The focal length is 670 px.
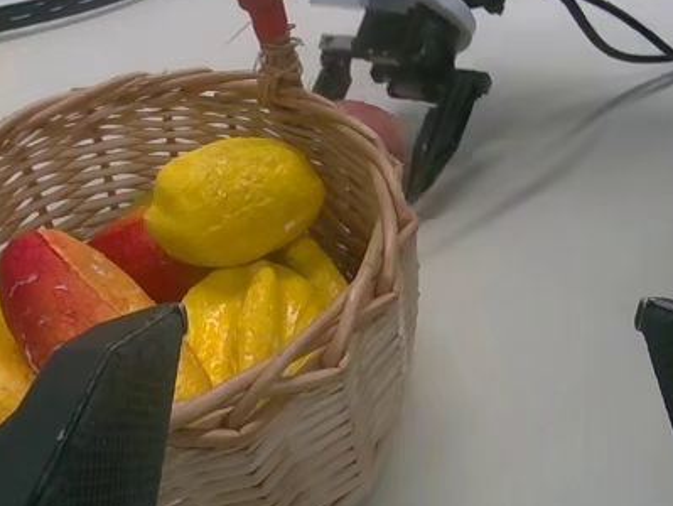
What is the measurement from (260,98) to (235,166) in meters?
0.035

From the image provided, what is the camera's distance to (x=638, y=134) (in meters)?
0.400

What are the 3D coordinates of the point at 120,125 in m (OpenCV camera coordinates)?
(-0.097, -0.057, 0.301)

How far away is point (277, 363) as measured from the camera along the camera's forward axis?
0.164 metres

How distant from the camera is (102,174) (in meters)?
0.304

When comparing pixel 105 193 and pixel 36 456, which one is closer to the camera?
pixel 36 456

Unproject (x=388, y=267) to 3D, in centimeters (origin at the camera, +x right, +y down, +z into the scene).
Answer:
(1.4, 0.4, 18.4)

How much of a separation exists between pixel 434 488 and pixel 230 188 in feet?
0.448

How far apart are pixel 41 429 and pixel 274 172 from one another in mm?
192

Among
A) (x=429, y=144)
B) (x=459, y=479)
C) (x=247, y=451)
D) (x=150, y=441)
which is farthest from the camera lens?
(x=429, y=144)

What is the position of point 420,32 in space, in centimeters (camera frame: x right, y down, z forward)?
(4.3, -11.3, 34.4)

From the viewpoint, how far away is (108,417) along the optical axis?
0.234ft

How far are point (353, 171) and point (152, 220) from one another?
7.7 centimetres

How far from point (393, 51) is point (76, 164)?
0.170 metres

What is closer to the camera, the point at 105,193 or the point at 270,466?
the point at 270,466

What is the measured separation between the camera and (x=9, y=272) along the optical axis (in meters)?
0.218

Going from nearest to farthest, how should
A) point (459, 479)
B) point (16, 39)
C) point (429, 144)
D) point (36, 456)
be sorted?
1. point (36, 456)
2. point (459, 479)
3. point (429, 144)
4. point (16, 39)

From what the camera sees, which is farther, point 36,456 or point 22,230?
point 22,230

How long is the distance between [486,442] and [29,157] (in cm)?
22.1

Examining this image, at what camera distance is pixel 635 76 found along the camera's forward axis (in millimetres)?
442

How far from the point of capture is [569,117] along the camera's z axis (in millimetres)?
418

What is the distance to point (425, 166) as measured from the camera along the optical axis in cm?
34.4

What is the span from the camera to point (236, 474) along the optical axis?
180mm
